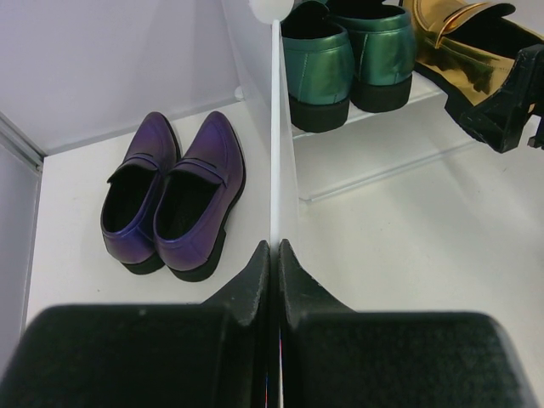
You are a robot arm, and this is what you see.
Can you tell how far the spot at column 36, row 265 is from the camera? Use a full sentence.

The spot at column 36, row 265 sits 53.0 cm from the camera.

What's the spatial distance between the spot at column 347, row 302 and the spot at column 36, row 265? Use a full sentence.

The distance separating the spot at column 347, row 302 and the spot at column 36, row 265 is roughly 49.0 cm.

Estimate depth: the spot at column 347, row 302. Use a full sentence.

The z-distance from the camera to the spot at column 347, row 302 is 44.8 cm.

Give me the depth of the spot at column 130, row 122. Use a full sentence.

The distance between the lens and the spot at column 130, row 122 is 68.0 cm.

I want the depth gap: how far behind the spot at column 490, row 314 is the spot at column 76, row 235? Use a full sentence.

Taking the spot at column 490, row 314 as the reference, the spot at column 76, row 235 is farther away by 12.9 cm.

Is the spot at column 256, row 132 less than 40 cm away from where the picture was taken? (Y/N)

N

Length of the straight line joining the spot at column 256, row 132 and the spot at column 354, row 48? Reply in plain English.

Straight-line distance, the spot at column 256, row 132 to the spot at column 354, row 48: 29.0 cm.

